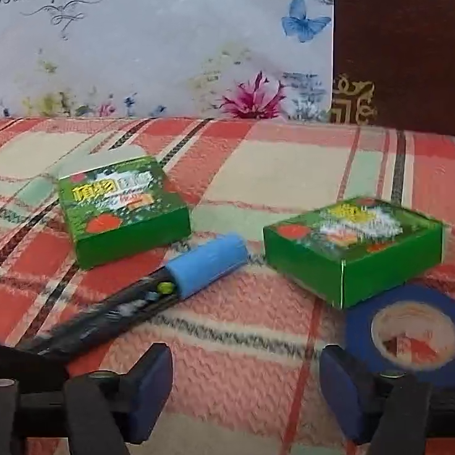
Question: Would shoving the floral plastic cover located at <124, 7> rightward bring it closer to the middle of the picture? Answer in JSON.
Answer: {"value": "yes"}

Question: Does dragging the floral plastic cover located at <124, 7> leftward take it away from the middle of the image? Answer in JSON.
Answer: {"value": "yes"}

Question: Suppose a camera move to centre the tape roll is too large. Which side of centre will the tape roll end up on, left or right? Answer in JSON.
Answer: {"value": "left"}

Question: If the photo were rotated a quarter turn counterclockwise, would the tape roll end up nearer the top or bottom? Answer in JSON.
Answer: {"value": "top"}

